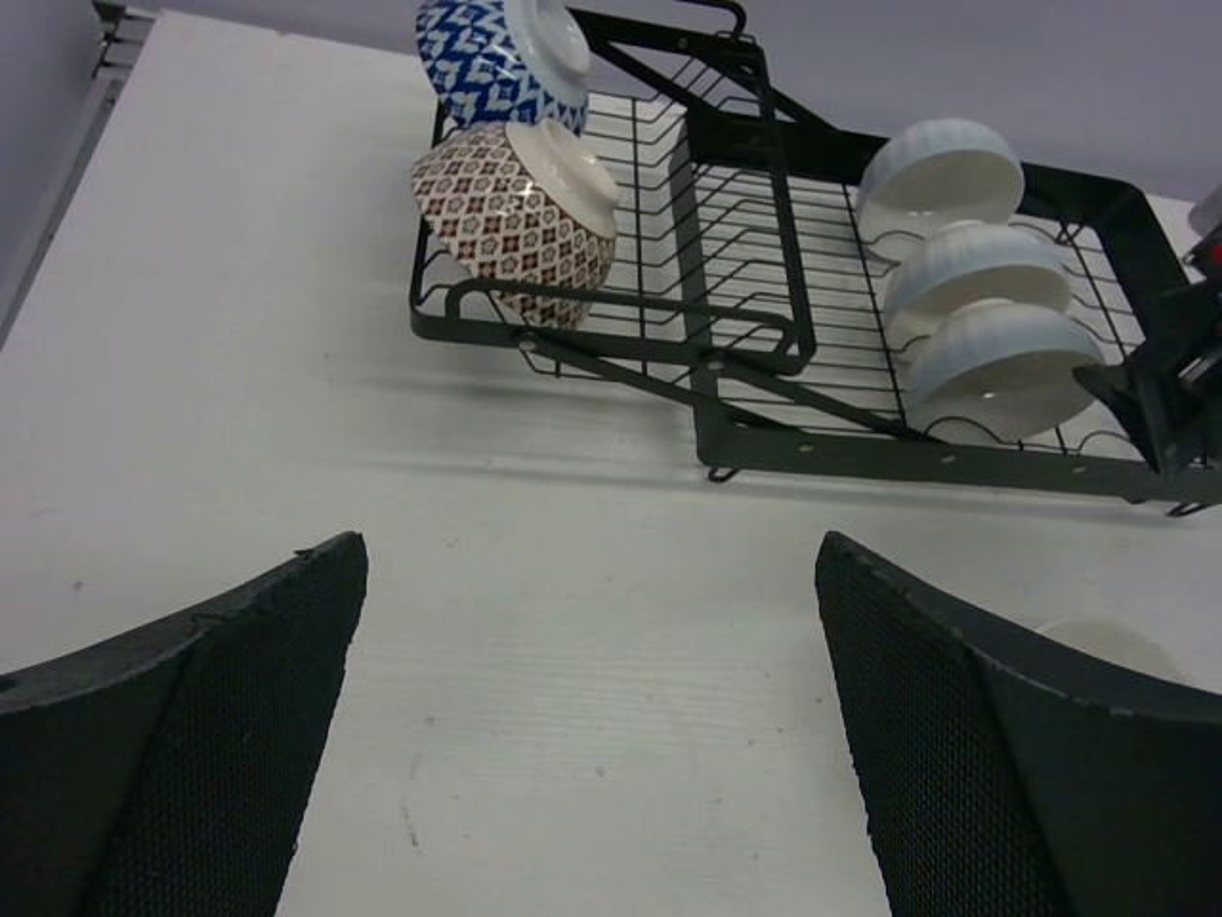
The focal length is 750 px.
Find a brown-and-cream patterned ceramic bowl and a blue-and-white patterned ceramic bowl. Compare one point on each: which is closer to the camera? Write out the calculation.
Brown-and-cream patterned ceramic bowl: at (520, 199), depth ≈ 33.8 cm
Blue-and-white patterned ceramic bowl: at (503, 58), depth ≈ 39.7 cm
Compare the depths: 33.8 < 39.7
Closer: brown-and-cream patterned ceramic bowl
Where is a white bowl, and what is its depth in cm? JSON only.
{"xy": [948, 170], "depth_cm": 53.8}
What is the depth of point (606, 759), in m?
0.392
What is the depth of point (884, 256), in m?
0.607
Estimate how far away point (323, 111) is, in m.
0.570
